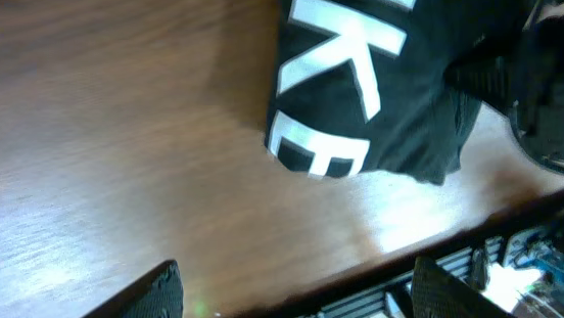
What depth does the camera see pixel (173,258) at? Give it in centimetres.
31.7
51 cm — is pixel (275,78) closer than that to the camera? (Y/N)
Y
Work out which of pixel (127,55) and pixel (90,212) is closer to the camera.
pixel (127,55)
Depth of pixel (257,58) from the viewer? Give it in centimetres.
24.6
Pixel (516,21) and pixel (275,78): distance? Give it in centimetres.
19.0
In this picture, how far from the camera is pixel (516,21)? Give it in centimetres.
24.2
